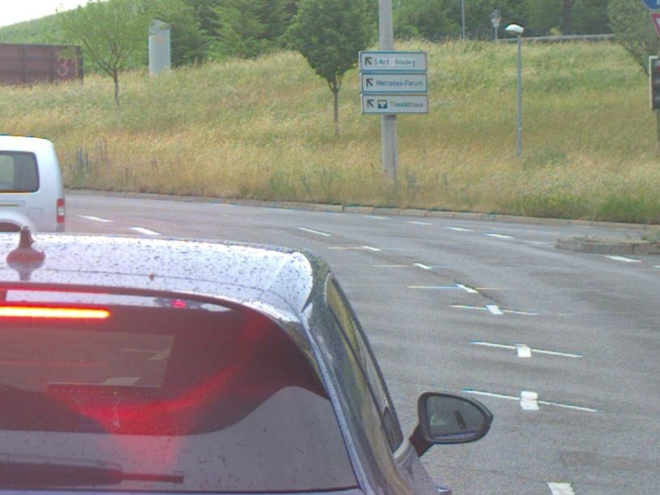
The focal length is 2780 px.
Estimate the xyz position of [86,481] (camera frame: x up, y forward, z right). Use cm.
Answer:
(-41, 483, -42)

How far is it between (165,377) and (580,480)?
36.4 ft

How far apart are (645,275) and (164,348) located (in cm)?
3282

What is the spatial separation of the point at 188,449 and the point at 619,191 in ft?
185

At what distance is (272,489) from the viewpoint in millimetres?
4789

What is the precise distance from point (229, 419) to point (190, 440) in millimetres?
92

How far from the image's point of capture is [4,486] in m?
4.84

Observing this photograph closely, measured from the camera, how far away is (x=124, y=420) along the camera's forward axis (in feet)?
16.1

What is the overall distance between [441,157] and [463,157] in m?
7.84

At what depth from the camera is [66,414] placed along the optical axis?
15.8ft

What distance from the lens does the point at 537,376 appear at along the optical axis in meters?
23.0

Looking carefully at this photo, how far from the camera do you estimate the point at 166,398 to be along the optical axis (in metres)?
4.93

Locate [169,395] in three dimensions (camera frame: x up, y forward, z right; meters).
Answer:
(-0.26, 4.84, -0.28)

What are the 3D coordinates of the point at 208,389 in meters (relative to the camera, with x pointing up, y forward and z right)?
(-0.25, 4.95, -0.22)

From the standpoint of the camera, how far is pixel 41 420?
485cm

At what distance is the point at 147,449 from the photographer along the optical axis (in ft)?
15.7

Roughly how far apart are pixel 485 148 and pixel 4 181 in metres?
44.5

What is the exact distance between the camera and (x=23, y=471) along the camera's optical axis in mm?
4786
